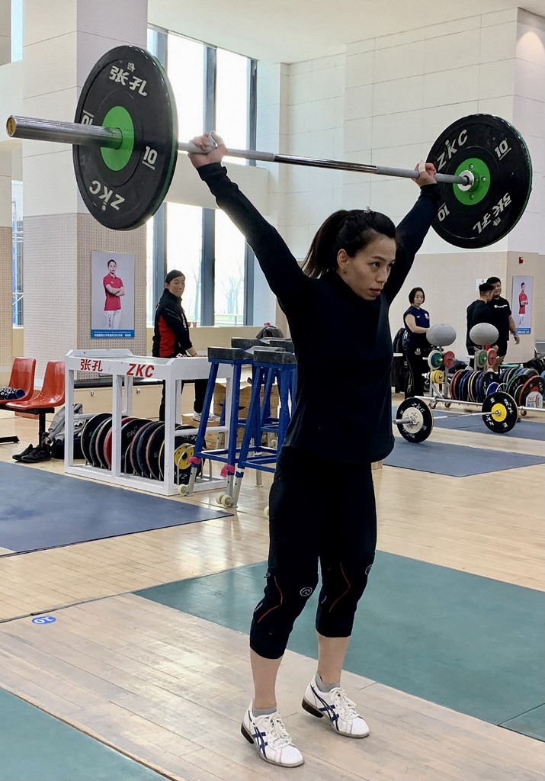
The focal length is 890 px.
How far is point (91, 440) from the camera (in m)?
5.867
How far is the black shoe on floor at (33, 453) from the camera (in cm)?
621.5
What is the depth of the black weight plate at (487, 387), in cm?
821.9
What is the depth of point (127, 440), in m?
5.641
